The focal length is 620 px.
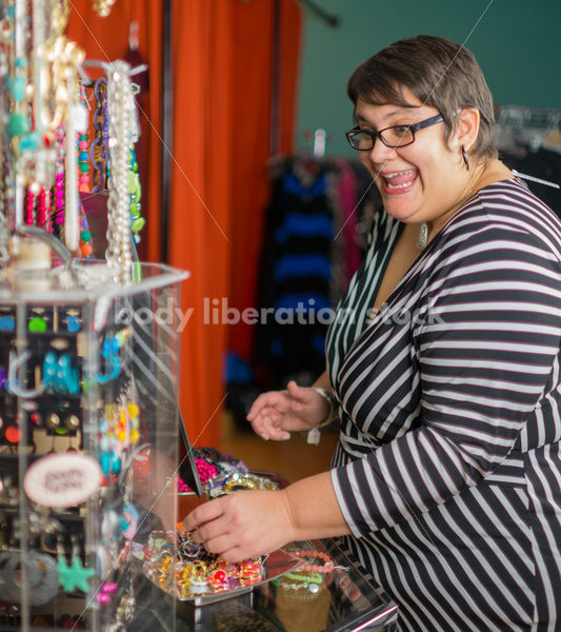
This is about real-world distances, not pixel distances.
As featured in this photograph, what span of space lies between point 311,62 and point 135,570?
11.3 ft

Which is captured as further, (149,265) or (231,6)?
(231,6)

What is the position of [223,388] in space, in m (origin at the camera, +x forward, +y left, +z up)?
(3.15, 0.29, -0.37)

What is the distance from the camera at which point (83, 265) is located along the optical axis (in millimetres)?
760

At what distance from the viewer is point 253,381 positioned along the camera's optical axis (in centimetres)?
358

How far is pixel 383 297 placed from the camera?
112 centimetres

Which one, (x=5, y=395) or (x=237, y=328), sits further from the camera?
(x=237, y=328)

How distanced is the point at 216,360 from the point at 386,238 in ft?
5.15

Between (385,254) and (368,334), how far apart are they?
289 mm

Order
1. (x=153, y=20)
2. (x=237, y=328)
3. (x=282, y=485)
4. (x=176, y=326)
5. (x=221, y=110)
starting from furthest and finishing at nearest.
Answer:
(x=237, y=328), (x=221, y=110), (x=153, y=20), (x=282, y=485), (x=176, y=326)

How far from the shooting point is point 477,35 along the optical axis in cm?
249

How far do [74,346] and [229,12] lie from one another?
2468mm

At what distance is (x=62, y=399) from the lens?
63cm

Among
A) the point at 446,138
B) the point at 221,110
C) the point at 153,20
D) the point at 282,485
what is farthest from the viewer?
the point at 221,110

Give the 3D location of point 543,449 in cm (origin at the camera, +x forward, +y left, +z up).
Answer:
(90, -38, -19)

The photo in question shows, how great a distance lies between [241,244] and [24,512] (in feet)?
9.44

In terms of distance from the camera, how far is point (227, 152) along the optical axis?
8.82 ft

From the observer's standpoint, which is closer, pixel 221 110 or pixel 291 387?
pixel 291 387

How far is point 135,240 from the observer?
0.90m

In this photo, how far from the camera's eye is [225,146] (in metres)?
2.62

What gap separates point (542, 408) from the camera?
0.87m

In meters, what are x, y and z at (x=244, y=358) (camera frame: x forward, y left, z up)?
(3.56, 0.20, -0.24)

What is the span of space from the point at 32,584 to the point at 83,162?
0.53 m
